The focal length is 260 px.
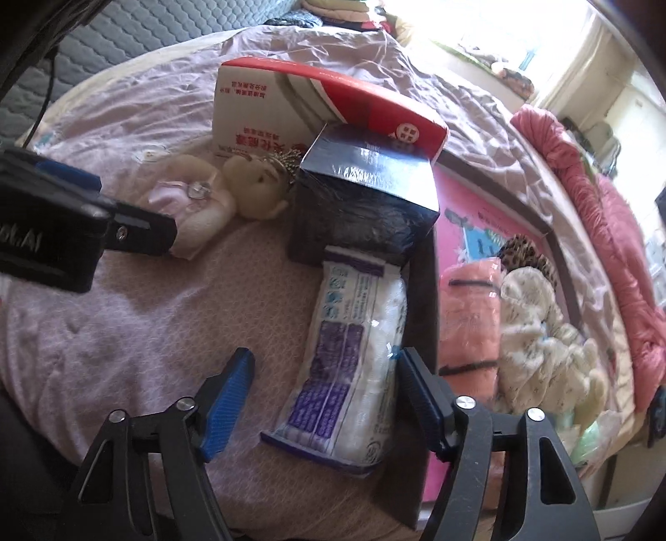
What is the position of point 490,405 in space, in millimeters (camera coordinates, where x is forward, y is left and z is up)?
(90, -74, -55)

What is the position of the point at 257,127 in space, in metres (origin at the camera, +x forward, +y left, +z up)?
(0.162, 0.053, 0.118)

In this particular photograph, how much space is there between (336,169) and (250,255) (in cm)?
7.1

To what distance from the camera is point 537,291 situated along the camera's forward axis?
0.131 meters

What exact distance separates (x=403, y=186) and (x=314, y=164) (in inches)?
1.82

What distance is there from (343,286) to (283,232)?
5.9 cm

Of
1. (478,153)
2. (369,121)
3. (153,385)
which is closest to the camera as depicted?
(153,385)

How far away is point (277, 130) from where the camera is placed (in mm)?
163

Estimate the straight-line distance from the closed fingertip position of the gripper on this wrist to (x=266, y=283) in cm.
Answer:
5.4

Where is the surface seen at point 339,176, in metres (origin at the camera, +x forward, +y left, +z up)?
(0.113, -0.005, 0.051)

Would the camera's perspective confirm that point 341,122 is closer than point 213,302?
No

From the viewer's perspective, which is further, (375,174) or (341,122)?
(341,122)

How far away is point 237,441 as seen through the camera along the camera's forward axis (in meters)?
0.099

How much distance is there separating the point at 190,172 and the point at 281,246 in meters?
0.077

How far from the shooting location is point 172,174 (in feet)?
0.413

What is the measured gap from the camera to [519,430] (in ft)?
0.190

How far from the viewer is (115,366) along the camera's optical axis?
0.304ft

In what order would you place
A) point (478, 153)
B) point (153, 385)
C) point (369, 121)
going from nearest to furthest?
point (153, 385) → point (369, 121) → point (478, 153)

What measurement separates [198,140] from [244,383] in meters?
0.211

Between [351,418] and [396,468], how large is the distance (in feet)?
0.131

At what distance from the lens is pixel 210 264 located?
136 millimetres

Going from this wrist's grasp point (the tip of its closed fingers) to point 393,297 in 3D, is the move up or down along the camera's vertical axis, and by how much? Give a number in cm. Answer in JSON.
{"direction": "up", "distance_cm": 3.0}

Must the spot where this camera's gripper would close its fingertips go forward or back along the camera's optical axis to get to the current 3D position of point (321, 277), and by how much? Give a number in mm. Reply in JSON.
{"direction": "forward", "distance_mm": 28}

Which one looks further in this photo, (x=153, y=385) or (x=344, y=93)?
(x=344, y=93)

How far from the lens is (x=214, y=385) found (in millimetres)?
84

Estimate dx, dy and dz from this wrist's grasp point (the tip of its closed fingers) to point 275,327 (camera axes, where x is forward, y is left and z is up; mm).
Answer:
(3, 29, 14)

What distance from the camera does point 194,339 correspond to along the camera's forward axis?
115 mm
